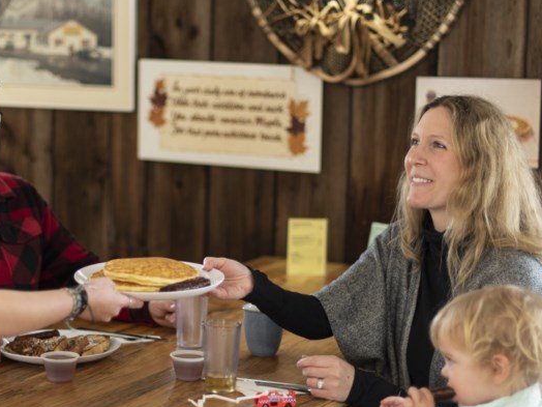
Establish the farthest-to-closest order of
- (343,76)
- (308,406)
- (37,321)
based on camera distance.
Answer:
1. (343,76)
2. (308,406)
3. (37,321)

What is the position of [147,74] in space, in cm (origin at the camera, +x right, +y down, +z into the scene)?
(-40, -42, 373)

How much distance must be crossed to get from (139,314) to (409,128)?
1.13 meters

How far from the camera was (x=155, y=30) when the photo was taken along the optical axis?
12.2 ft

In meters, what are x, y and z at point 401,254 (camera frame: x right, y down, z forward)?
(0.27, 0.11, 2.44)

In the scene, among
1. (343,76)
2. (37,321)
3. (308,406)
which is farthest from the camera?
(343,76)

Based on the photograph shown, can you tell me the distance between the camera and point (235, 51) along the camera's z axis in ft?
11.8

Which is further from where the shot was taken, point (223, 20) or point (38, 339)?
point (223, 20)

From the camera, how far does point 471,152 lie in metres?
2.36

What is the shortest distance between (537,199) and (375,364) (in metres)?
0.48

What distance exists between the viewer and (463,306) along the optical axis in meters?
1.79

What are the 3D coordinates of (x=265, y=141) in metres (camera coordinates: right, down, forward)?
(-0.02, -0.19, 3.60)

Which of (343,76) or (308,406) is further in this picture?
(343,76)

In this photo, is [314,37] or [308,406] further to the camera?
[314,37]

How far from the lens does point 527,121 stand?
128 inches

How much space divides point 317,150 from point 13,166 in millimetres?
1133

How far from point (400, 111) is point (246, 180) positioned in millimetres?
552

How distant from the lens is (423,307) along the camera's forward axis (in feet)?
7.85

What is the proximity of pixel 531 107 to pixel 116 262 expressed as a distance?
1.45 metres

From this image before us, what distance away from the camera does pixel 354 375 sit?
2154 millimetres

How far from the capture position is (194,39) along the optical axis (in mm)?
3656

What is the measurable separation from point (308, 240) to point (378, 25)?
66 centimetres

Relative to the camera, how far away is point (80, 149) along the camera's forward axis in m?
3.88
